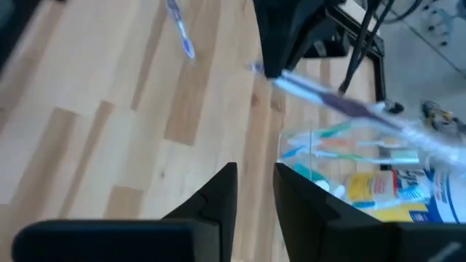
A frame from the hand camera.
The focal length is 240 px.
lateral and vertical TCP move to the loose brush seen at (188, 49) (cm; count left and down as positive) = 8.2, -4.7
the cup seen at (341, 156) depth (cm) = 37.7
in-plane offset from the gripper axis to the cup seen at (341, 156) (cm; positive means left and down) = -16.4, 11.5
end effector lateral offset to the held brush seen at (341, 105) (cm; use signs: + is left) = -6.6
